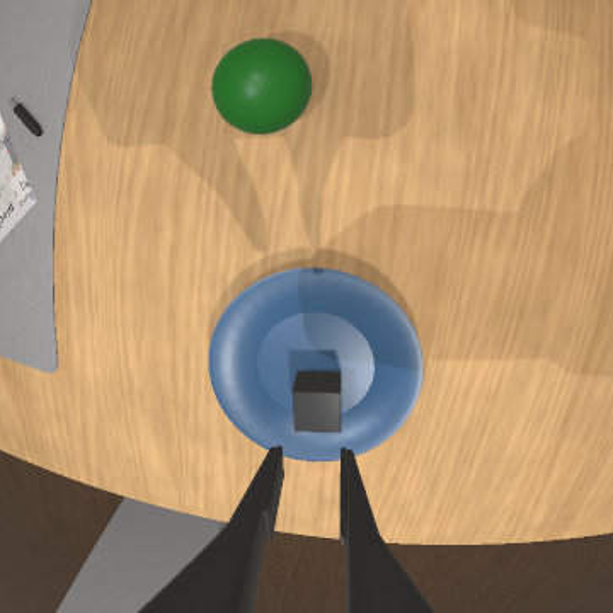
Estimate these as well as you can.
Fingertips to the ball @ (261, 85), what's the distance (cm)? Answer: 17.7 centimeters
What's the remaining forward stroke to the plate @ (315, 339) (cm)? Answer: 11.7 centimeters
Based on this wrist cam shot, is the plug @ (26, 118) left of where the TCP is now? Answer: yes
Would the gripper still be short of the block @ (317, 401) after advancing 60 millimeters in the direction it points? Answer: yes
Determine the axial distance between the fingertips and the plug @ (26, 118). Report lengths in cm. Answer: 11.2 centimeters
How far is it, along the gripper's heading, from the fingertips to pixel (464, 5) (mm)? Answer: 121 millimeters
